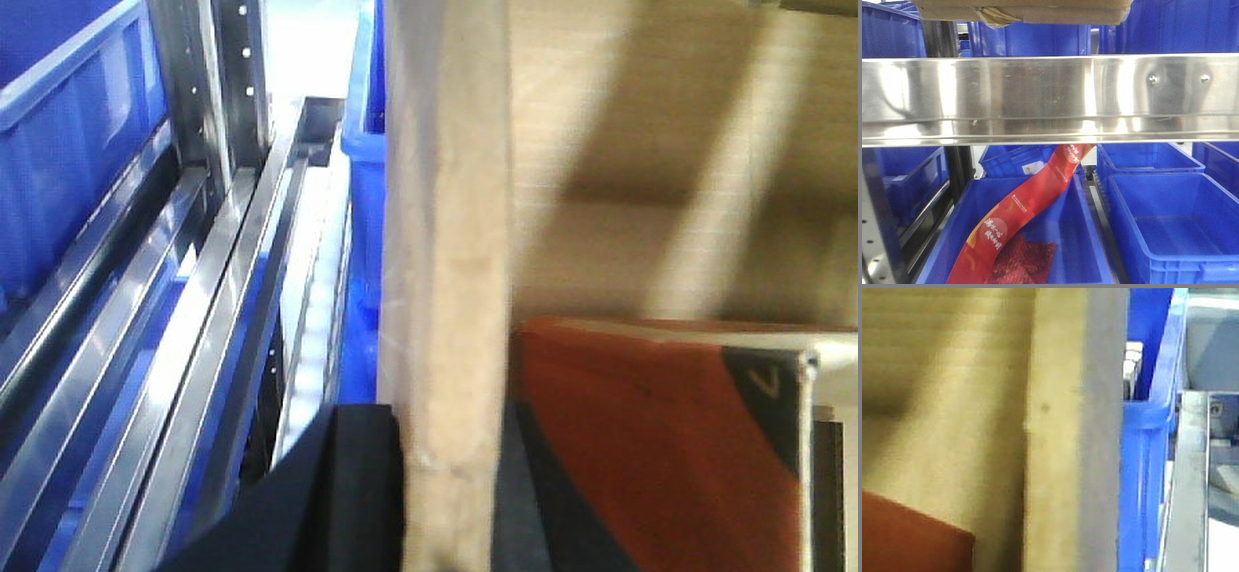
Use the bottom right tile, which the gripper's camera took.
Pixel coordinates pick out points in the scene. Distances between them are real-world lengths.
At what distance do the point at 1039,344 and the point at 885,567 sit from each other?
6.5 cm

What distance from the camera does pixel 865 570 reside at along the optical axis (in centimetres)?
11.5

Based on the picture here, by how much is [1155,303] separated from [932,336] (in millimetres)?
762

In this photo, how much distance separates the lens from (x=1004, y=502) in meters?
0.266

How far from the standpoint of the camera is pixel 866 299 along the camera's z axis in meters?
0.297

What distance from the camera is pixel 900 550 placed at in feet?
0.426

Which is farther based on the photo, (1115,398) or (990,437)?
(990,437)

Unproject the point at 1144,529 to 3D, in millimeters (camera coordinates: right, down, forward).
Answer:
(85, 89, 599)

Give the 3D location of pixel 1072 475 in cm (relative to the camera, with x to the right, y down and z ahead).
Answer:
(0.2, 0.5, 7.2)

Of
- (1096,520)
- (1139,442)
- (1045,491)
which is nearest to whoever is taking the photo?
(1045,491)

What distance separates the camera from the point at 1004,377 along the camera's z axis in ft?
0.943

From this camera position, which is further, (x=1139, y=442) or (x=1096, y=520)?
(x=1139, y=442)

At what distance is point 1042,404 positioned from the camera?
2.91 inches

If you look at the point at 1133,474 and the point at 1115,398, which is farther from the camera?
the point at 1133,474

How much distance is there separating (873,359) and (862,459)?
4.3cm

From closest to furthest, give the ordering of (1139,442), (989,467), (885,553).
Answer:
(885,553) → (989,467) → (1139,442)

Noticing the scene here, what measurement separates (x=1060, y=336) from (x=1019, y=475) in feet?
0.653

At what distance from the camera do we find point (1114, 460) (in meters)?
0.133

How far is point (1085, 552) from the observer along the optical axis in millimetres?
79

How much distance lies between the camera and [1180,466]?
76.7 cm

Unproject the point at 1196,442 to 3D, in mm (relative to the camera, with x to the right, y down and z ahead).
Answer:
(181, 16, 833)

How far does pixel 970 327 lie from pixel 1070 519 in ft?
0.744

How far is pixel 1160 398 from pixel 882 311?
1.012ft
